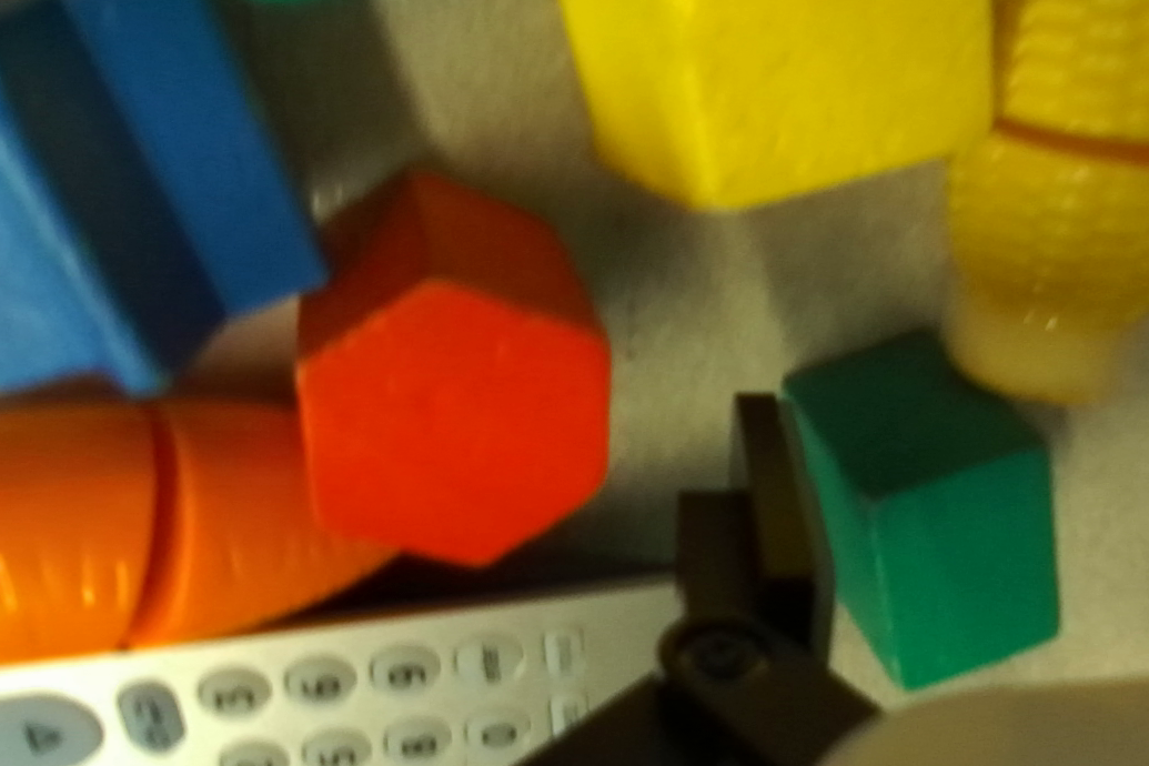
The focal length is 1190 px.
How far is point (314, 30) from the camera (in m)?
0.150
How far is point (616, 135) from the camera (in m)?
0.157
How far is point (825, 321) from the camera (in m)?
0.189
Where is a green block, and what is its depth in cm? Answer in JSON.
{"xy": [936, 525], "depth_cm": 16.7}
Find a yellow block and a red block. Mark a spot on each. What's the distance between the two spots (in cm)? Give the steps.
Yellow block: pixel (786, 16), depth ≈ 13.5 cm
Red block: pixel (457, 393), depth ≈ 13.6 cm
Offset in the image plane ≈ 5.7 cm
Depth offset = 13.6 - 13.5 = 0.1 cm
Straight-line distance = √(offset in the image plane² + depth offset²) = √(5.7² + 0.1²) = 5.7 cm
